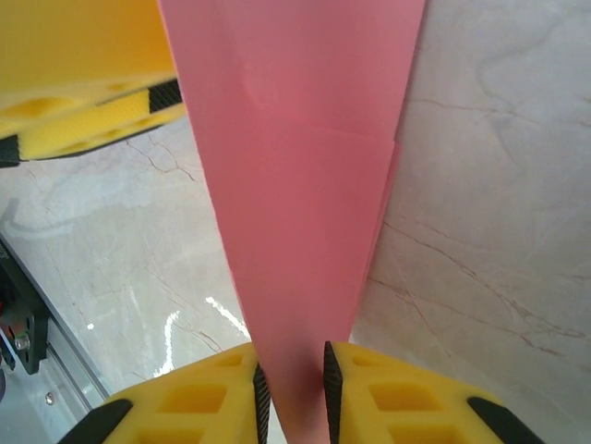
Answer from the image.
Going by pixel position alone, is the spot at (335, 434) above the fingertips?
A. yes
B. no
B
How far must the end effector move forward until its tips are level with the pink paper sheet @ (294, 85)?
1.5 cm.
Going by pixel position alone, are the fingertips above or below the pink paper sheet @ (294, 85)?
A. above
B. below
B
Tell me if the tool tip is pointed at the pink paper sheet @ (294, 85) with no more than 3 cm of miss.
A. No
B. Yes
A
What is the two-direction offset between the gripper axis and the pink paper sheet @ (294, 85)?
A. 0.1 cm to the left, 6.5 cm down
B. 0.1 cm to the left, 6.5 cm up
B
